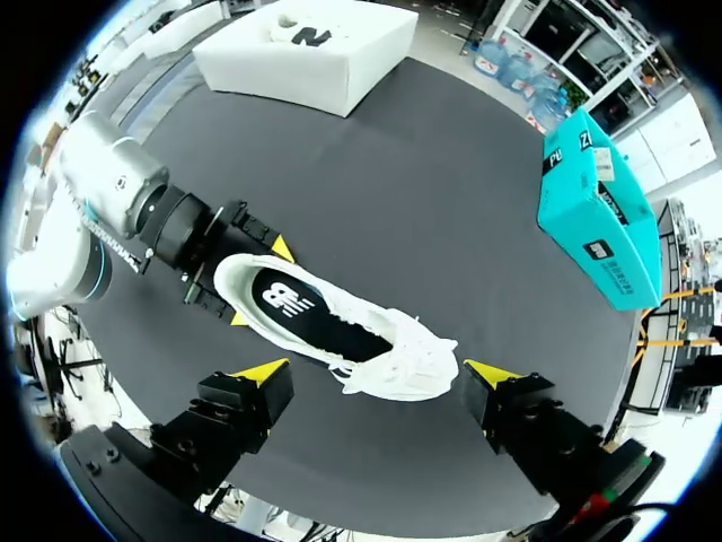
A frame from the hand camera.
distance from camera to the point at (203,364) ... 10.4 in.
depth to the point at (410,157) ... 13.6 in.
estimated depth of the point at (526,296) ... 13.6 in.
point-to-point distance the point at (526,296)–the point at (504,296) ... 2.0 in.
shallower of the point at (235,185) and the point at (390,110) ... The point at (235,185).
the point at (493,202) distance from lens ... 14.0 in.
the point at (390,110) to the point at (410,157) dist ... 4.6 in.
